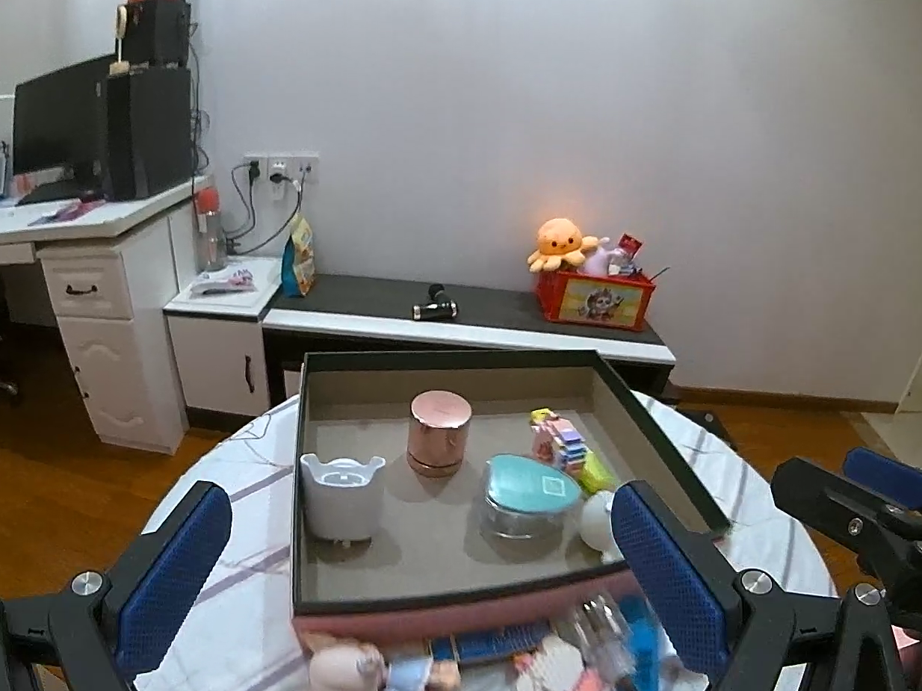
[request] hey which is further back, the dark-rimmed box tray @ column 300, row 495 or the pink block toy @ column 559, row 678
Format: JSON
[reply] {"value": "dark-rimmed box tray"}
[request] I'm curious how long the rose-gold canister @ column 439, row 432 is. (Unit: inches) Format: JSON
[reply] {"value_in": 2.7}
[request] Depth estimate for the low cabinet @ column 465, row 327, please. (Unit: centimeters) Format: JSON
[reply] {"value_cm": 124.2}
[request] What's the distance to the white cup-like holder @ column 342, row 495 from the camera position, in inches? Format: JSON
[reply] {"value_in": 10.6}
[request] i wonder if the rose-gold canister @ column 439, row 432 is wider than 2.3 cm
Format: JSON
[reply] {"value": true}
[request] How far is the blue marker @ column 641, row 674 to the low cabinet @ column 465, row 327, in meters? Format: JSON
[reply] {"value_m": 1.074}
